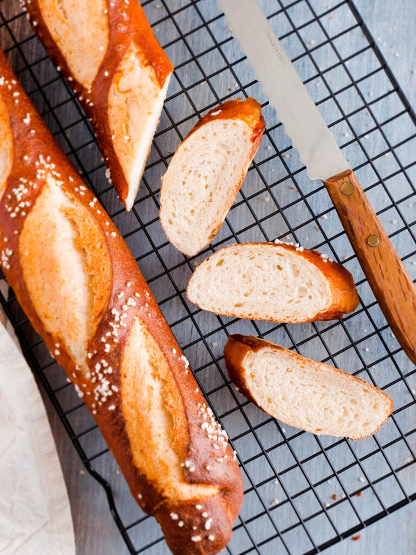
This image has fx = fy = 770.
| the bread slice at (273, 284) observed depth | 48.8 cm |
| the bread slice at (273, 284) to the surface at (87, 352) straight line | 12.4 cm |
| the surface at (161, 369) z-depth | 45.8 cm |
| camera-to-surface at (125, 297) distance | 46.2 cm |
